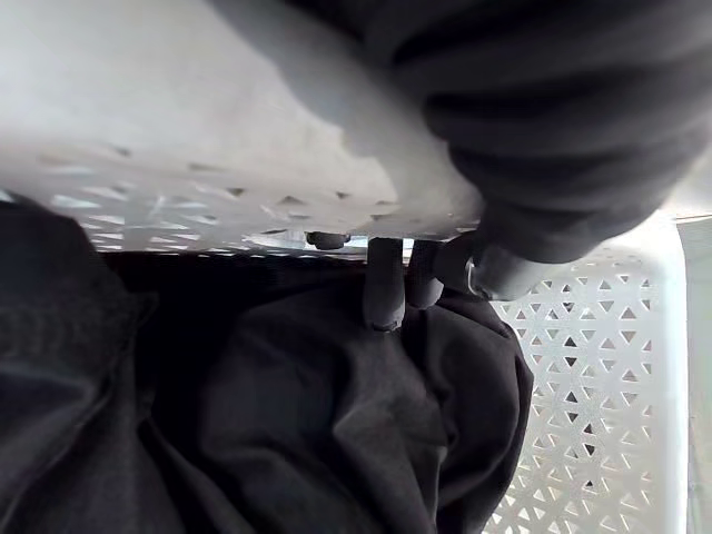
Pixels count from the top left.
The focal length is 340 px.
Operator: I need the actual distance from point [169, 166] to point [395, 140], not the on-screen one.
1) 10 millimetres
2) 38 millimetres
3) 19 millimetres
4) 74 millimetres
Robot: 2
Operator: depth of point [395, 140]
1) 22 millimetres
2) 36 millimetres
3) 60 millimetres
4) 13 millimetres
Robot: 3
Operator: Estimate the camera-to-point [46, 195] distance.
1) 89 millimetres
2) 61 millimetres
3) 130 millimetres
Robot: 2
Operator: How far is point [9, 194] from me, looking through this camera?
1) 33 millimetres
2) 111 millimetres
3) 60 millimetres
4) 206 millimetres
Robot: 3
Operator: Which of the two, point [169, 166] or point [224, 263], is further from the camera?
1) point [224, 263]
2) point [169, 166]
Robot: 1
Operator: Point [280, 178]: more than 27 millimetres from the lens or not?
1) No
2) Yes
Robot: 2
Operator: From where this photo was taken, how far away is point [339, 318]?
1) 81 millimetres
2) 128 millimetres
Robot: 2
